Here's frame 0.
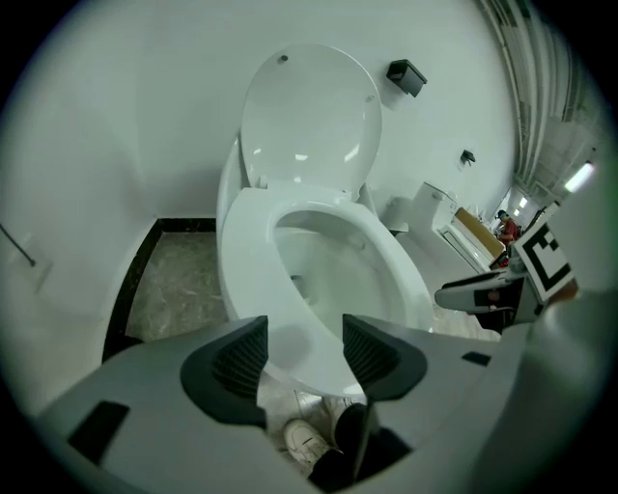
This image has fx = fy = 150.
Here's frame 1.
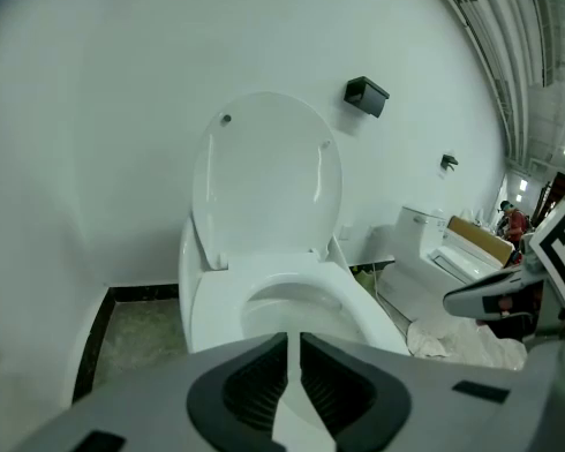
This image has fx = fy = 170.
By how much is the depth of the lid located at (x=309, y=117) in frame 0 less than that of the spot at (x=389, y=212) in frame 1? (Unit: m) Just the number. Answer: 0.795
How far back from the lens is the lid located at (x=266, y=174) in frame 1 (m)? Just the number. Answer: 0.392
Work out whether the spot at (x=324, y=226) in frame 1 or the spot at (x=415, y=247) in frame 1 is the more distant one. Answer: spot at (x=415, y=247) in frame 1
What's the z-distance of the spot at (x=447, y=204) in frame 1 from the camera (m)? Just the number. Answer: 1.422
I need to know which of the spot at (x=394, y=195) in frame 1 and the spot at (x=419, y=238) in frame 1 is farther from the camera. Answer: spot at (x=394, y=195) in frame 1
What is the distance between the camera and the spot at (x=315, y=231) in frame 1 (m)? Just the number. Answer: 0.460
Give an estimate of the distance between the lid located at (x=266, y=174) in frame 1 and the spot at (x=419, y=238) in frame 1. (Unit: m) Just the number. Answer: 0.863
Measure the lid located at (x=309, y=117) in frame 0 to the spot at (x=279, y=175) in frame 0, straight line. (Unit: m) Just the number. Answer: 0.160
